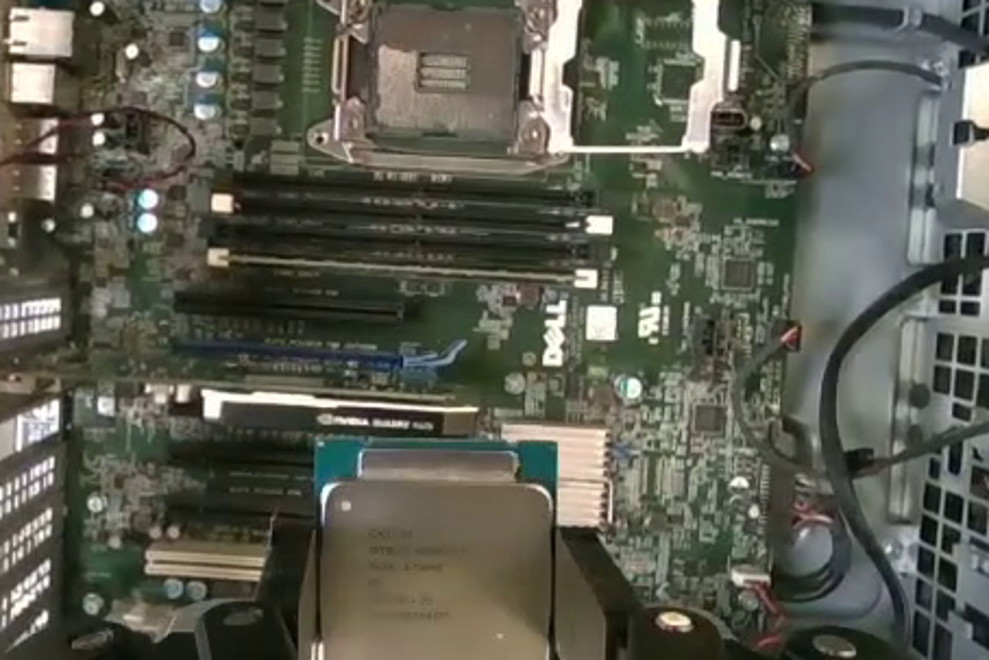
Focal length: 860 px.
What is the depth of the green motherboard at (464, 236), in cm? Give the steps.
Real size ≈ 29.1 cm
Edges: (57, 226), (791, 245)
Size in the image = sqrt((791 - 57)^2 + (245 - 226)^2) = 734 px
Depth = focal length * real size / size in the image = 860 * 29.1 / 734 = 34.1 cm
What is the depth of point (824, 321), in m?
0.356
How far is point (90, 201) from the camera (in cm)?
34.0
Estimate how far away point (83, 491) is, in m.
0.348
